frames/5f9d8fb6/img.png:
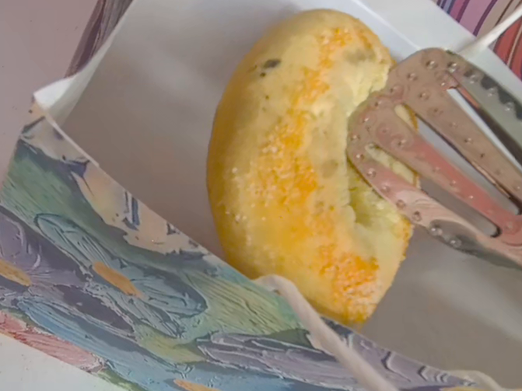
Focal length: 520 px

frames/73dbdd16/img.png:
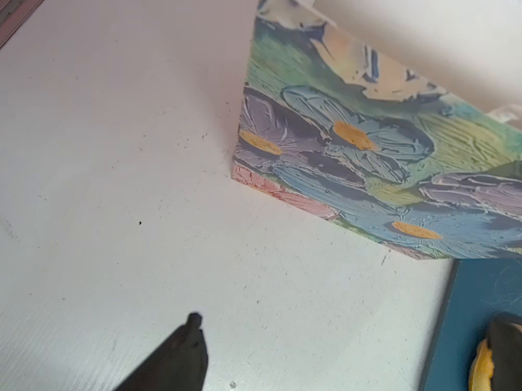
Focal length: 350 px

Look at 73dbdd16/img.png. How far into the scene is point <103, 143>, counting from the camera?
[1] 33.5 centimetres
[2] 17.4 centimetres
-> 1
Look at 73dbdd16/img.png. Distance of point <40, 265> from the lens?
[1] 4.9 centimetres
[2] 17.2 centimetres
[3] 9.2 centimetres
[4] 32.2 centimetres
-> 4
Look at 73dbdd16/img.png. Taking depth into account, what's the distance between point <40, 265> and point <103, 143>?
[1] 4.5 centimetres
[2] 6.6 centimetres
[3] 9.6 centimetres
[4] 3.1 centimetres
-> 3
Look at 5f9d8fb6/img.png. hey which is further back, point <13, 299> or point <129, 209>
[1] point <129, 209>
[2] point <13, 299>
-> 2
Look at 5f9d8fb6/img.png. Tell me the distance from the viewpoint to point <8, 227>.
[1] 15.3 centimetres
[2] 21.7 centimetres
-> 1
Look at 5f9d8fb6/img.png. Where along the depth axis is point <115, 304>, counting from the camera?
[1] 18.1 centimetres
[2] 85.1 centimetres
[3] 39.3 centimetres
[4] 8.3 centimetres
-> 1
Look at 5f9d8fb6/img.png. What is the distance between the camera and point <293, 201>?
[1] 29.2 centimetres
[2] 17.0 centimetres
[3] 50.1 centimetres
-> 2
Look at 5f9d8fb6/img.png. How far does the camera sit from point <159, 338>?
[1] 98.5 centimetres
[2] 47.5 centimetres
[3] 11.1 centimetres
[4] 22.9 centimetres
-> 4
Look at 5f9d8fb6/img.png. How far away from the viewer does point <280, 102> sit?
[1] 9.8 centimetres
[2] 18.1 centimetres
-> 2
